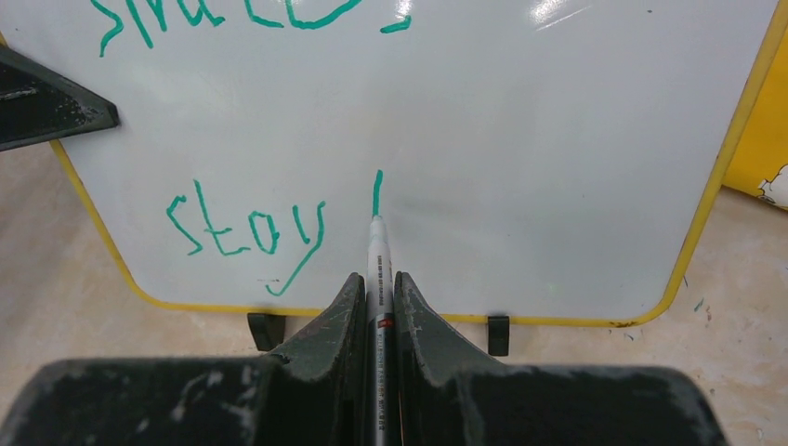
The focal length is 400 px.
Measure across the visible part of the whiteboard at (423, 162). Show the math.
True span ≈ 34.0 cm
Endpoints: (67, 162), (715, 162)
Span in pixels = 715 - 67 = 648 px
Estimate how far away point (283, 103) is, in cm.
19.6
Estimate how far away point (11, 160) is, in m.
0.395
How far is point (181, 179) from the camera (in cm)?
22.7
